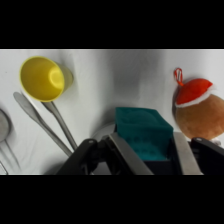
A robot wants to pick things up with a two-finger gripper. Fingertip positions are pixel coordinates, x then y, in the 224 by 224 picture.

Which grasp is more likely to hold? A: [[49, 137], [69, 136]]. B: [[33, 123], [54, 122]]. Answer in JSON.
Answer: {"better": "B", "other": "blocked"}

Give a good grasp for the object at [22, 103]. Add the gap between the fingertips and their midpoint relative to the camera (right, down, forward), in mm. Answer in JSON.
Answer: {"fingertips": [[39, 129], [52, 122]], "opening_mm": 43, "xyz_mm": [-175, 32, 318]}

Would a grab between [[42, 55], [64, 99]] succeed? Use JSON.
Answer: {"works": true}

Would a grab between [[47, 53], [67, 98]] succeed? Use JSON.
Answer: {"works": true}

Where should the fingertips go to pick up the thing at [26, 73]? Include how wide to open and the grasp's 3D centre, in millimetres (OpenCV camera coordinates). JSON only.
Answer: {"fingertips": [[44, 54], [53, 102]], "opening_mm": 90, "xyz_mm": [-124, -67, 238]}

